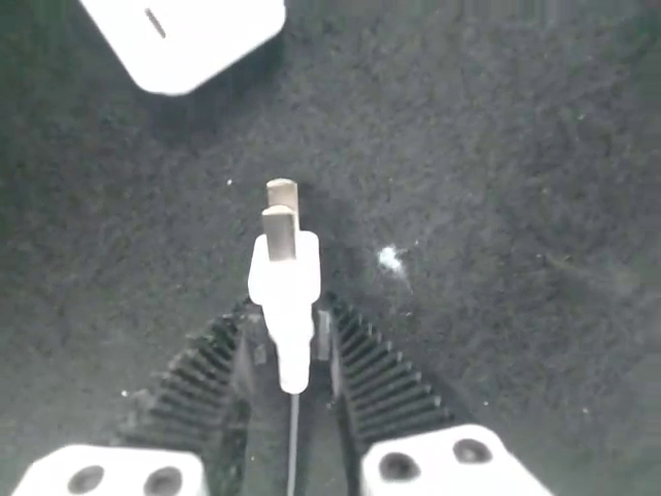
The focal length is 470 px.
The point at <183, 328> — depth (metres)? From where the picture was taken, the point at <183, 328> is about 0.122 metres away.
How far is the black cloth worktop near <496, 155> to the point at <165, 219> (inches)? The black cloth worktop near <496, 155> and the point at <165, 219> sit about 3.2 inches from each other.
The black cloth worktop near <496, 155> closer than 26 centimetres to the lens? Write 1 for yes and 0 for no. 1
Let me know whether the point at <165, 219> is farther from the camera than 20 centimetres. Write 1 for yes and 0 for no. 0
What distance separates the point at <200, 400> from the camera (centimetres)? From the lens, the point at <200, 400> is about 8.8 centimetres away.
